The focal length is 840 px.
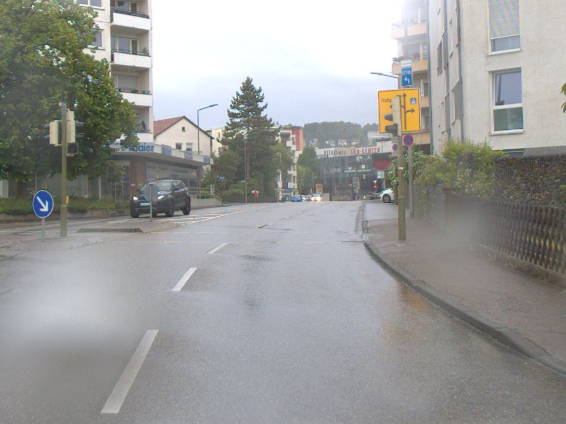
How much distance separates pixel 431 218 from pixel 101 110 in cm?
2240

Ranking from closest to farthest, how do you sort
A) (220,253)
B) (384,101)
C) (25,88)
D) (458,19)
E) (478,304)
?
(478,304)
(220,253)
(384,101)
(458,19)
(25,88)

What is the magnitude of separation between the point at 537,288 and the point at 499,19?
2302 centimetres

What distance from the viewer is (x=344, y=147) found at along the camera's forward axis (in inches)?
1191

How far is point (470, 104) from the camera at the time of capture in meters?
32.4

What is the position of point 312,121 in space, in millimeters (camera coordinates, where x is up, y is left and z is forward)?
(3119, -1064, 30276)

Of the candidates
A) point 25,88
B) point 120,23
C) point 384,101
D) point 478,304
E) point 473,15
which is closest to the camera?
point 478,304

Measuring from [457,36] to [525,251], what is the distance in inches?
942

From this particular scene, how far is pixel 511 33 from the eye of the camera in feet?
103

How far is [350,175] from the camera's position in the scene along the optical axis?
30252 mm

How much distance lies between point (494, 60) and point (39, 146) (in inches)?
990

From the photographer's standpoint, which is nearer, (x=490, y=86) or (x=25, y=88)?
(x=490, y=86)

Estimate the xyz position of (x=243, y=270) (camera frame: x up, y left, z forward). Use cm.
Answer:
(-93, 66, 1410)

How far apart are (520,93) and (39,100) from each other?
80.0ft

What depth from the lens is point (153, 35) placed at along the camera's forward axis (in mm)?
63127

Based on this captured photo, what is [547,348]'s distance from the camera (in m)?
7.38

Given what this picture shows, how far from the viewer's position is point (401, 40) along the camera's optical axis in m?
68.4

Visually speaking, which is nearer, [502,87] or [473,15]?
[473,15]

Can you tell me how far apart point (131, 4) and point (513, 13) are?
38.8 metres

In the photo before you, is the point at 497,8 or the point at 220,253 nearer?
the point at 220,253

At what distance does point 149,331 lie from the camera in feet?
27.8

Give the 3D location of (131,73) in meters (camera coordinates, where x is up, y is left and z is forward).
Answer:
(10.09, 11.59, 63.39)

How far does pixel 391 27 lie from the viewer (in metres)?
68.3
